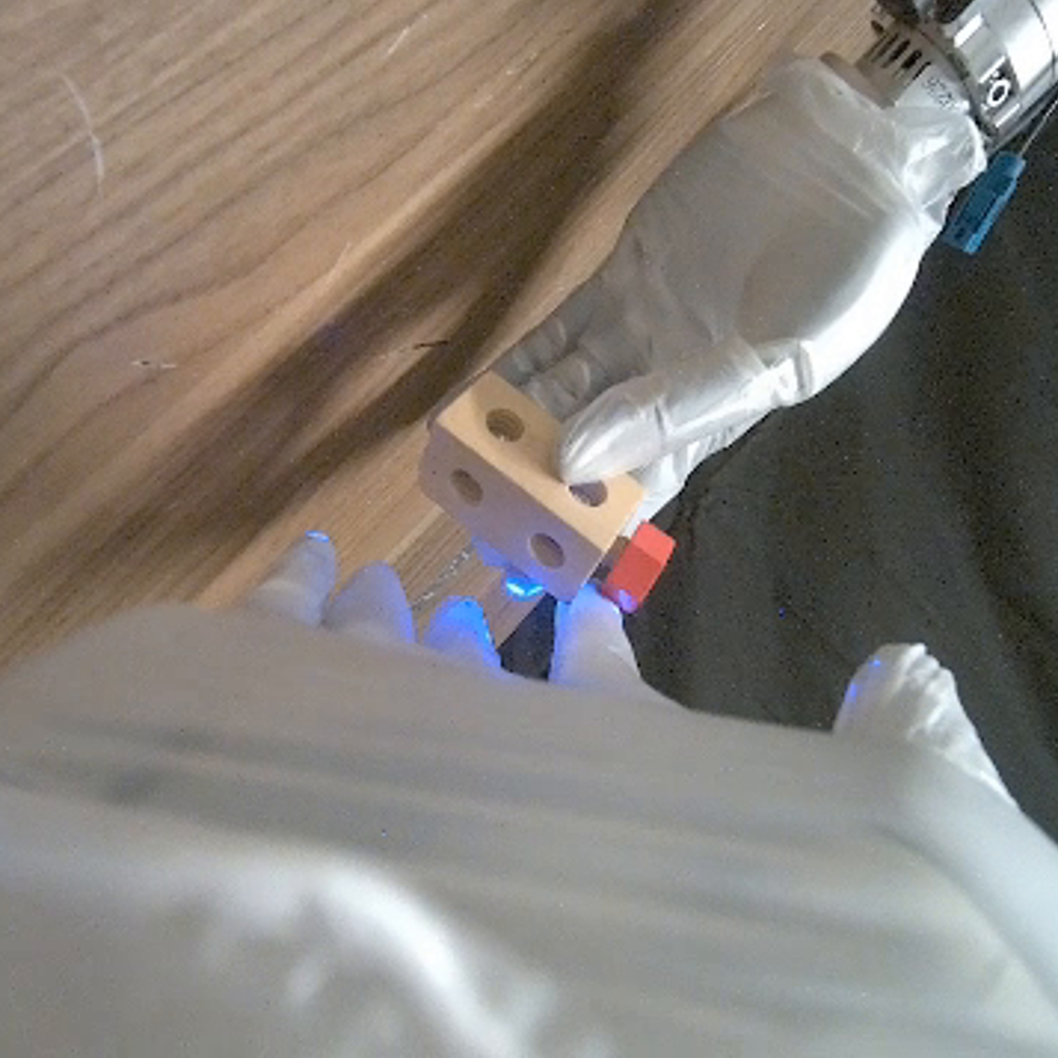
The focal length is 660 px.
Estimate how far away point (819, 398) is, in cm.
78.9
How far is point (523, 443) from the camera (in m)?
0.214
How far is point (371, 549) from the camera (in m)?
0.345
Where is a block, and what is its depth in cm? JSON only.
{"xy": [552, 523], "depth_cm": 21.0}
